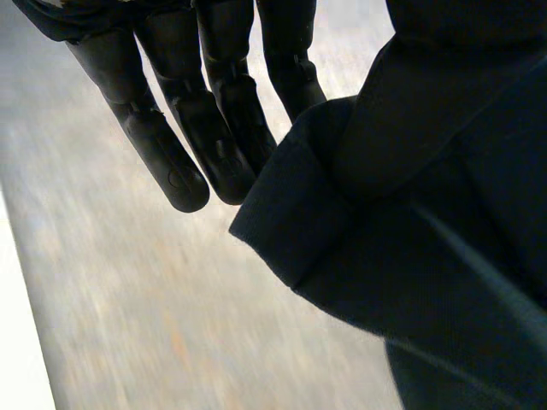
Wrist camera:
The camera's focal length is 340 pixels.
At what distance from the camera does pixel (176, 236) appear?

70.3 cm

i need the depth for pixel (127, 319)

64.4 cm

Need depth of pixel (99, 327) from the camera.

63.8 cm

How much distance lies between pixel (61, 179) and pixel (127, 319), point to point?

35.8 cm

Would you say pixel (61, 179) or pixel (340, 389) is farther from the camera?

pixel (61, 179)

